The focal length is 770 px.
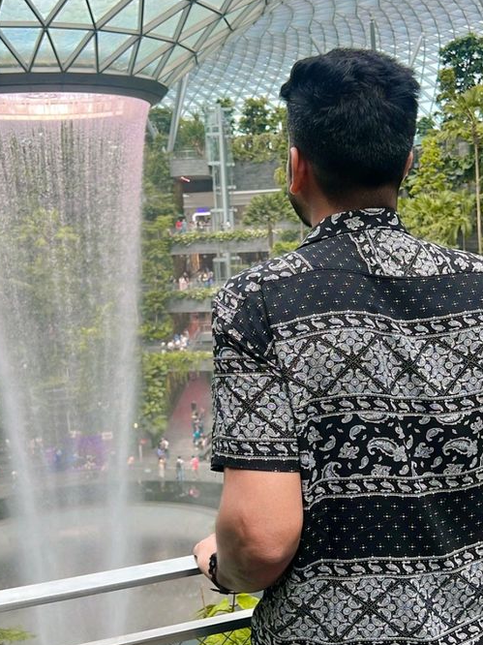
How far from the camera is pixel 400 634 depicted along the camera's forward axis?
1356mm

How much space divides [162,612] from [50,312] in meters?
16.9

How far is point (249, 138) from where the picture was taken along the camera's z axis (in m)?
39.8

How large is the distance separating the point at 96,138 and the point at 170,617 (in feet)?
68.7

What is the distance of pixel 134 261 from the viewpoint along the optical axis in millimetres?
35411

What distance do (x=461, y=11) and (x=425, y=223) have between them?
23.7 meters

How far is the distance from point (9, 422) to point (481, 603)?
30.4m

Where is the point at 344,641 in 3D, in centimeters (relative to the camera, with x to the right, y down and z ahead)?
(18, 57, 135)

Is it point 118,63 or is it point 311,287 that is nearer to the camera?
point 311,287

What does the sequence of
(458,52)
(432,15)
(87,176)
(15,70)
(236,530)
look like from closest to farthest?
1. (236,530)
2. (15,70)
3. (87,176)
4. (458,52)
5. (432,15)

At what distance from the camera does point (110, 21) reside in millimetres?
25125

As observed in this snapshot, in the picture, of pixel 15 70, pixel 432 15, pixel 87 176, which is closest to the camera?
pixel 15 70

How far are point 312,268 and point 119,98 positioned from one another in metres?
32.4

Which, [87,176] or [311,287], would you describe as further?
[87,176]

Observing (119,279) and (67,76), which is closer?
(67,76)

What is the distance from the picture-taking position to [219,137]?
3971 centimetres

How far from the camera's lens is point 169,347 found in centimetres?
3545

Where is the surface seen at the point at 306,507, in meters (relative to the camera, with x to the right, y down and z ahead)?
(0.12, 0.33, 1.36)

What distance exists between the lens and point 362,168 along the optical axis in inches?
56.9

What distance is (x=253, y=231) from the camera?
37.9m

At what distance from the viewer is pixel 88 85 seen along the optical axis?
89.9 ft

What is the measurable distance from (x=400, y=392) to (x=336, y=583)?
0.36m

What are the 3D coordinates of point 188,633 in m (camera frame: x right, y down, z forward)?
(-0.14, 0.81, 1.98)
